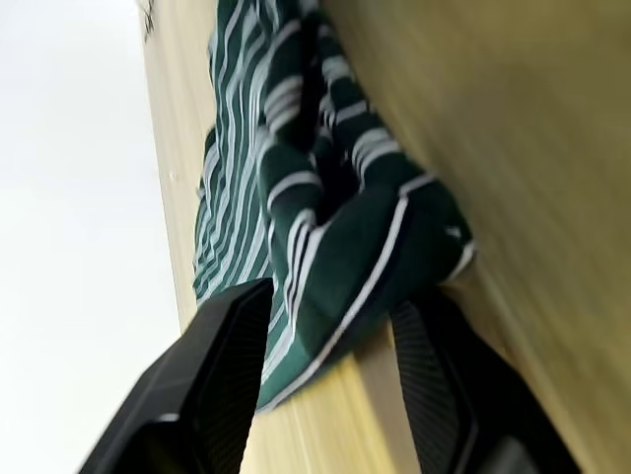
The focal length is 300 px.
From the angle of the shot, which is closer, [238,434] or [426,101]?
[238,434]

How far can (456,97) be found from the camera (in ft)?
0.28

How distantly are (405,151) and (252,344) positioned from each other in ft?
0.25

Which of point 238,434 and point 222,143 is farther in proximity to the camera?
point 222,143

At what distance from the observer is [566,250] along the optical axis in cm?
6.5

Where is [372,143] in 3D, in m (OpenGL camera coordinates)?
(0.018, 0.039, -0.103)

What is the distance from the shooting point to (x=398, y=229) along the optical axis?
73 mm

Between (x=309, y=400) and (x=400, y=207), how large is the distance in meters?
0.13

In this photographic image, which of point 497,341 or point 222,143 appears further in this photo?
point 222,143

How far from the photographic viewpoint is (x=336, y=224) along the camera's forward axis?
0.08 meters

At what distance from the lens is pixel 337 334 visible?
9.3 cm

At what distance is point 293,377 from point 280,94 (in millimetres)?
131

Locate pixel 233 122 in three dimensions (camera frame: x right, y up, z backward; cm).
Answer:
(-6.6, 10.1, -22.6)

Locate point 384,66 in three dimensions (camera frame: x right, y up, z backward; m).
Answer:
(0.023, 0.068, -0.107)

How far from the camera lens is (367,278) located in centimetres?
7.6

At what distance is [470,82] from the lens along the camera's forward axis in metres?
0.08

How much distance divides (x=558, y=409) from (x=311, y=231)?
73mm

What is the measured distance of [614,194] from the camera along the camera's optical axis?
5.8cm

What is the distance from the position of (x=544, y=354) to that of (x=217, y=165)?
0.909 feet

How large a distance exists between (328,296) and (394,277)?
0.02 metres

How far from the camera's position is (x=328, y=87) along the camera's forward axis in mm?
119

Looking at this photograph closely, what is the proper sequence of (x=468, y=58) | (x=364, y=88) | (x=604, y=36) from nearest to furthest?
1. (x=604, y=36)
2. (x=468, y=58)
3. (x=364, y=88)

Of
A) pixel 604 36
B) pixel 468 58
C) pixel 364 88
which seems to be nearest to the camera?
pixel 604 36
